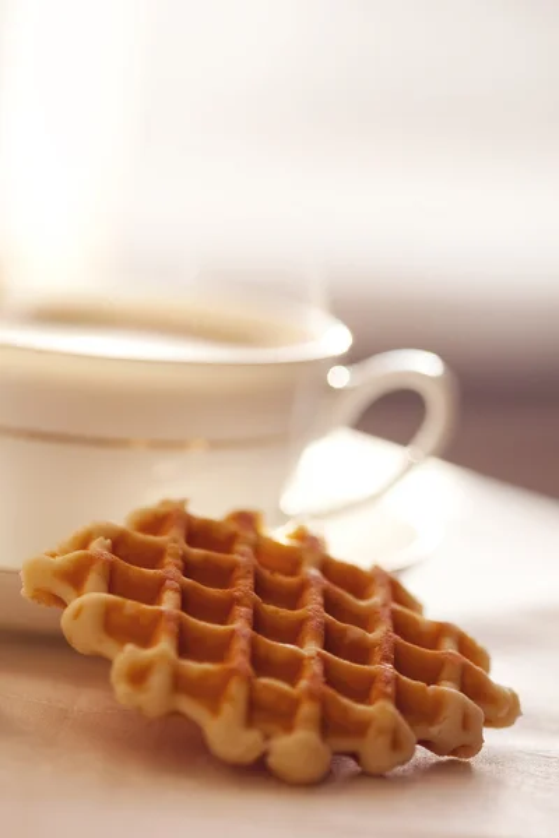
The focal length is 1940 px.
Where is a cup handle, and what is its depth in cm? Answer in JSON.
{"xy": [383, 383], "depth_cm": 47.0}
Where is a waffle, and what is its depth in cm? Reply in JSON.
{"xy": [270, 644], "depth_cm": 33.7}
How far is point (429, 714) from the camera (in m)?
0.332
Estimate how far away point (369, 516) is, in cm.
46.9
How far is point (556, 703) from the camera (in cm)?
37.2
